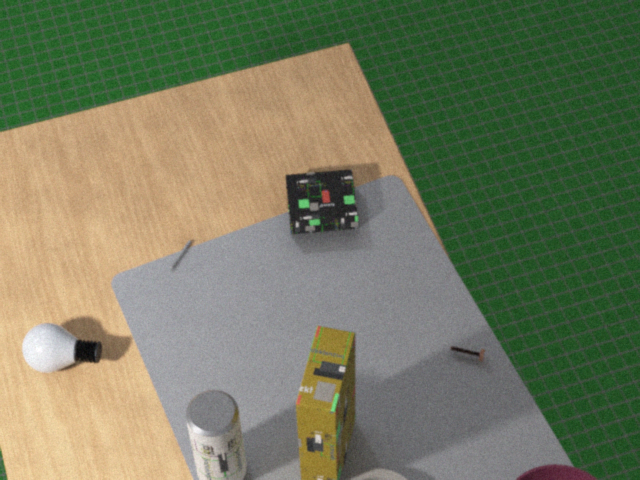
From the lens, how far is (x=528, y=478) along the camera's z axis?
1.455m

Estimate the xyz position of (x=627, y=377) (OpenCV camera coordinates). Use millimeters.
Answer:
(561, 251, 2545)

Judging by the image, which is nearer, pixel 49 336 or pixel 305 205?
pixel 49 336

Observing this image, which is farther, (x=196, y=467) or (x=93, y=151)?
(x=93, y=151)

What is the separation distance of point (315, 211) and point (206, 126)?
0.213 meters

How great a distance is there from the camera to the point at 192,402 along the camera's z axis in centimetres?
139.8

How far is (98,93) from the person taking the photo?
2.966 metres

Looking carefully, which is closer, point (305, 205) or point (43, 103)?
point (305, 205)

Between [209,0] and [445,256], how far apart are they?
1.613 meters

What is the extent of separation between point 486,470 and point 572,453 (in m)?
1.008

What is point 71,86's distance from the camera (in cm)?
297.9

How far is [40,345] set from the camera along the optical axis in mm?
1536

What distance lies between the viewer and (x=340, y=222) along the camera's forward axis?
1667mm

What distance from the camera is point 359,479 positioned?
1466mm

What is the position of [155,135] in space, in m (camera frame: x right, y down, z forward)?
(-0.209, -0.133, 1.774)

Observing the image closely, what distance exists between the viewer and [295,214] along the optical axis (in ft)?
5.452

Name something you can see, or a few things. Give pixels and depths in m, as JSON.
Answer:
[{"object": "box", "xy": [321, 201], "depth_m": 1.672}]

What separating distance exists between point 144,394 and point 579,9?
6.022 feet
